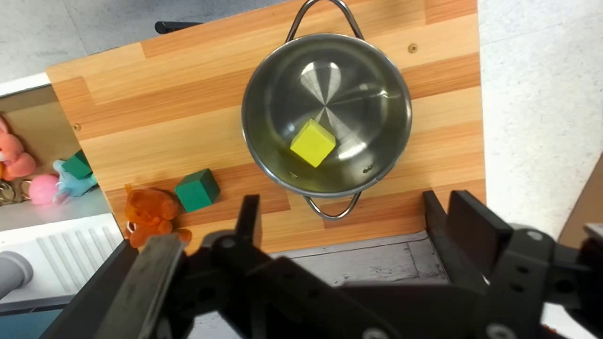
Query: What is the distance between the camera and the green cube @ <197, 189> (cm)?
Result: 32.9
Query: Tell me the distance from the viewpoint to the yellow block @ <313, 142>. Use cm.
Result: 29.6
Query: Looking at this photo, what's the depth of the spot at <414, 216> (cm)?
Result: 34.8
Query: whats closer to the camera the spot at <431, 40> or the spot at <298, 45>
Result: spot at <298, 45>
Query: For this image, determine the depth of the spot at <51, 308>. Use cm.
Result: 40.5
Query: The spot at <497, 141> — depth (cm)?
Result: 82.5
